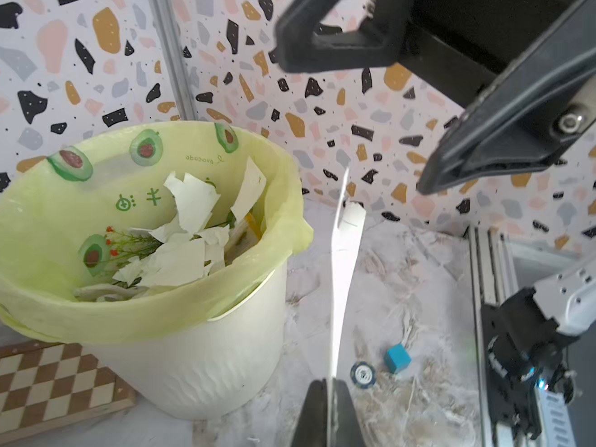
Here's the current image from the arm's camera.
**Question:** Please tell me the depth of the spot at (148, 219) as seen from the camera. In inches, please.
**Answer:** Estimated at 16.7 inches.

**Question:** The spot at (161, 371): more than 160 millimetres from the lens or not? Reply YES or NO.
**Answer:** YES

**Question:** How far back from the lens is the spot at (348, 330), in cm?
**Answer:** The depth is 52.3 centimetres.

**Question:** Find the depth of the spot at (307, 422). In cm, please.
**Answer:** Somewhere near 7.5 centimetres.

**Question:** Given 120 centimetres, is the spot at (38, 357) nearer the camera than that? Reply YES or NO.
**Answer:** YES

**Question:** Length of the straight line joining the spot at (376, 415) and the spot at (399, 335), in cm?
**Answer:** Close to 13.0 centimetres.

